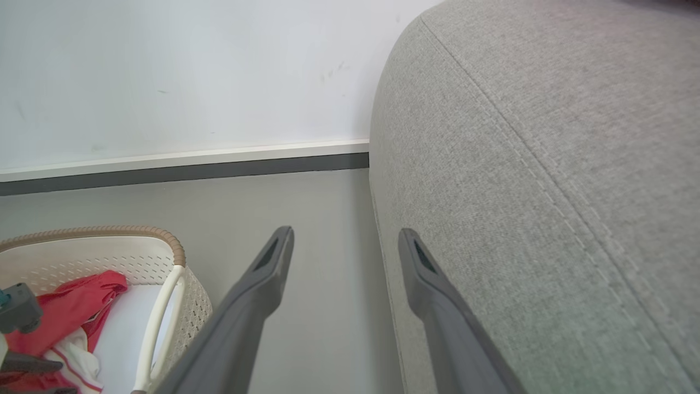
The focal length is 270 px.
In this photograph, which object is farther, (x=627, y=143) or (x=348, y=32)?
(x=348, y=32)

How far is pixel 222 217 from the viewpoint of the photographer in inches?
19.85

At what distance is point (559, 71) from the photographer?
129 mm

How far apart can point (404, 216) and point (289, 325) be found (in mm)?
275

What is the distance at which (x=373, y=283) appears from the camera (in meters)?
0.42

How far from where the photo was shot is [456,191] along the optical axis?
0.14m

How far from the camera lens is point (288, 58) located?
1.363 ft

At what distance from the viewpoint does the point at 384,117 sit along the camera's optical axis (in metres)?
0.26

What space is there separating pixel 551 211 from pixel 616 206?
1.9cm

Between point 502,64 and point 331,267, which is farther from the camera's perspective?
point 331,267

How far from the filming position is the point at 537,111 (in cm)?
12.2

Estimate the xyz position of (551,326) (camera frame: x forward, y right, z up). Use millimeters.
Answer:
(87, 70, -37)

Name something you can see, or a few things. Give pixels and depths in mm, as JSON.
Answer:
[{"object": "white wall", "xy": [191, 70], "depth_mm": 416}]

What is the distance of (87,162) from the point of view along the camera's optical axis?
52.0 centimetres

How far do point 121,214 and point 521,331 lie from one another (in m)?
0.65

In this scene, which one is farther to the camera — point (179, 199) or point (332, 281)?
point (179, 199)

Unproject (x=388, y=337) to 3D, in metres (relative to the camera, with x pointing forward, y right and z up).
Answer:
(0.370, 0.058, -0.168)

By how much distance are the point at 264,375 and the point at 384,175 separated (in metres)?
0.30
